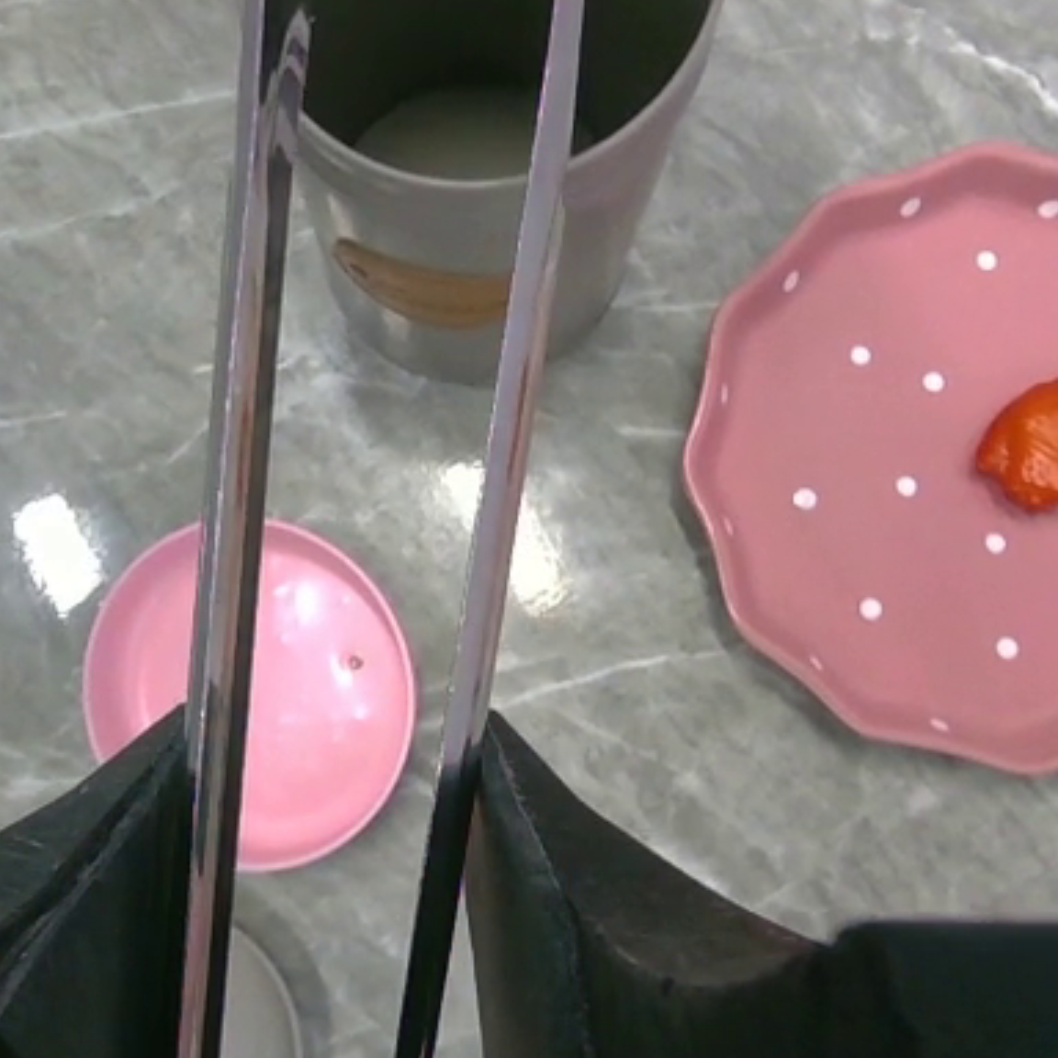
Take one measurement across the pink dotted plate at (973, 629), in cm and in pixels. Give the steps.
True span ≈ 19.0 cm
Opposite edges: (960, 152), (960, 753)
Span in the image = 753 − 152 = 601 px
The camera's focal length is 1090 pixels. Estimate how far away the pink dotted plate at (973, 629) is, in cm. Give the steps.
Depth = focal length × true span / span in the image = 1090 × 19.0 / 601 = 34.5 cm
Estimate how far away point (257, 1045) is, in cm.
36.3
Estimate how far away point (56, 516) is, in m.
0.385
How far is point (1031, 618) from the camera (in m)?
0.344
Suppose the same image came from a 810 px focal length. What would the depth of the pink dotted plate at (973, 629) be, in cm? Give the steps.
Depth = focal length × true span / span in the image = 810 × 19.0 / 601 = 25.6 cm
